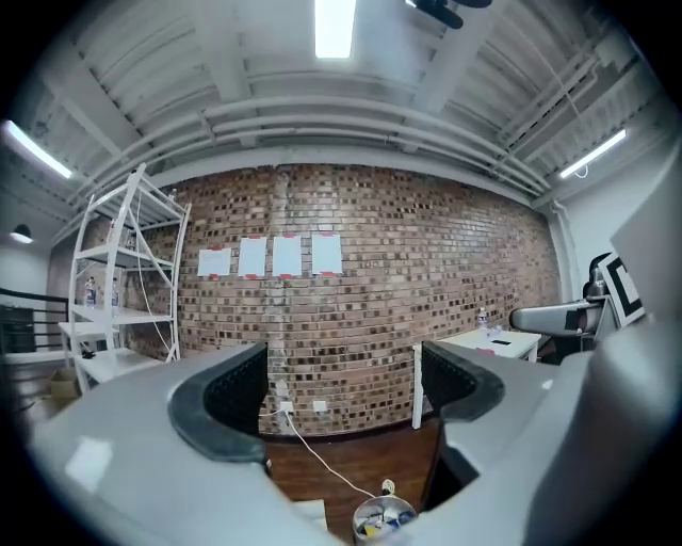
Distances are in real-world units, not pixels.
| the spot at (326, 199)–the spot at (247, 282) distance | 89cm. |
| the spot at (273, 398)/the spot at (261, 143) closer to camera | The spot at (273, 398). |
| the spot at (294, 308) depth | 108cm. |
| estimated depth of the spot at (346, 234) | 123cm. |
